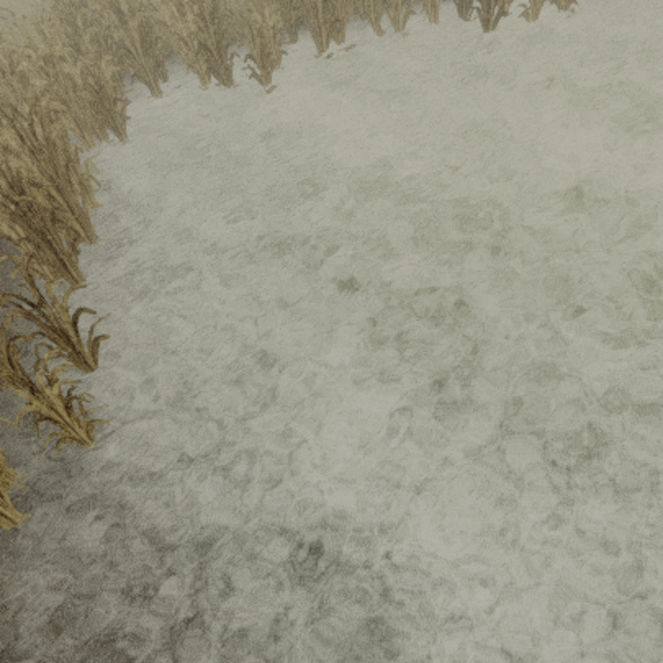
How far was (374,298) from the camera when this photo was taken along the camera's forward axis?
5.97 m

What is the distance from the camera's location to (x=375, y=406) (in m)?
4.89

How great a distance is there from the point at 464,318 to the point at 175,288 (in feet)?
11.6

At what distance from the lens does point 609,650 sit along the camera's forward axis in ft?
10.3

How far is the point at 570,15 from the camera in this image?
10269 mm

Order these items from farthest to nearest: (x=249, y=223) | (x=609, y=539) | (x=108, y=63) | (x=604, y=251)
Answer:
(x=108, y=63) > (x=249, y=223) > (x=604, y=251) > (x=609, y=539)

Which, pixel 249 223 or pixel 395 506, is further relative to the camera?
pixel 249 223

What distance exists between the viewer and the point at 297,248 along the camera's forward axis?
22.6 feet

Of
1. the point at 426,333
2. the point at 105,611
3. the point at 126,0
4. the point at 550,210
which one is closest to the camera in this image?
the point at 105,611

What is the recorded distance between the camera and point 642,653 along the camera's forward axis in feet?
10.1

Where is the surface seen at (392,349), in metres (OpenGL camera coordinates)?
(0.64, -0.20, -5.38)

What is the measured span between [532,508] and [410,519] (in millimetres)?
975

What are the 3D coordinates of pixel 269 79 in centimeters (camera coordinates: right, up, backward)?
(-109, 457, -1024)

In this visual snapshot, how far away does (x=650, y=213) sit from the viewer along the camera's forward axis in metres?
6.25

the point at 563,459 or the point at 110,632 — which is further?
the point at 563,459

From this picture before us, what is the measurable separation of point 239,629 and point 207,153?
7.59 metres

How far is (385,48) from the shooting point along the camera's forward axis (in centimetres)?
1082

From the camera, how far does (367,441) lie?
4.63m

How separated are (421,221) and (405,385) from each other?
2746 mm

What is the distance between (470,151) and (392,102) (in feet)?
7.09

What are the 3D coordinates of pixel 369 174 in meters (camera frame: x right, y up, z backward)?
(0.59, 2.26, -7.90)

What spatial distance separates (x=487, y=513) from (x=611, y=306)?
274cm
